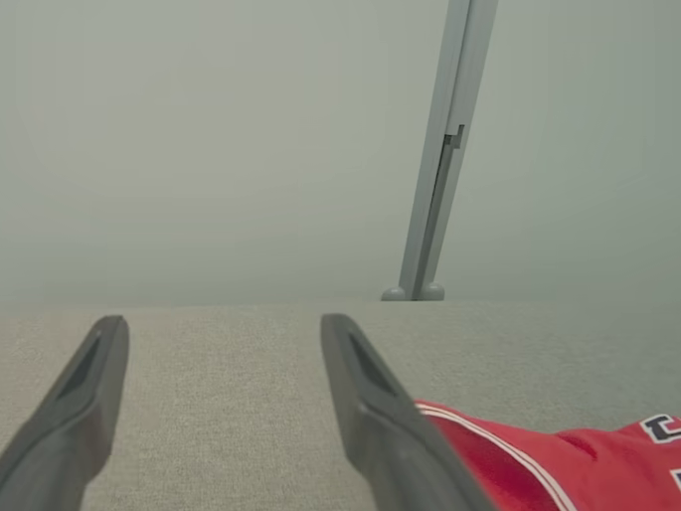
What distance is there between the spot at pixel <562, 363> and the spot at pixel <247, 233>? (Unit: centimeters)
47.4 cm.
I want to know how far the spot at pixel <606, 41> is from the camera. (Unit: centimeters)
80.4 cm.
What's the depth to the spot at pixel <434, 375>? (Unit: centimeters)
39.9 cm.
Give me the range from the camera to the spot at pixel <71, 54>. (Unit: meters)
0.601 m.
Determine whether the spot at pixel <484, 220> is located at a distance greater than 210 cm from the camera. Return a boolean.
False
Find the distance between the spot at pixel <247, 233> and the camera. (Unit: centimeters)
75.9 cm.
